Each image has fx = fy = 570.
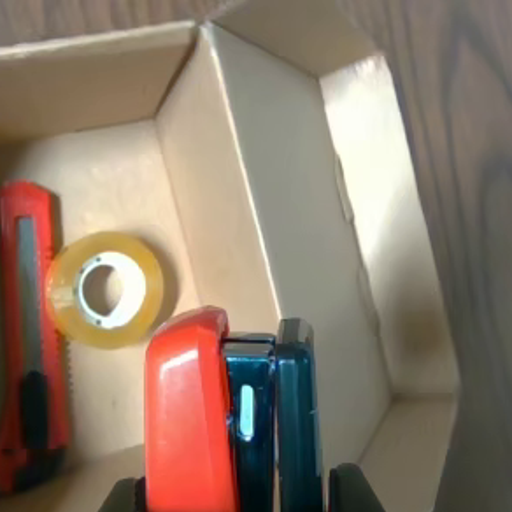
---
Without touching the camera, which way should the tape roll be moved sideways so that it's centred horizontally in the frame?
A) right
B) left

A

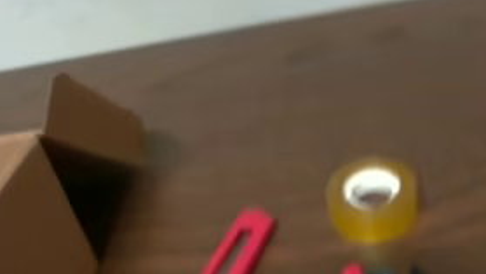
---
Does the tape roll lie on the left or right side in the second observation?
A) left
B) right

B

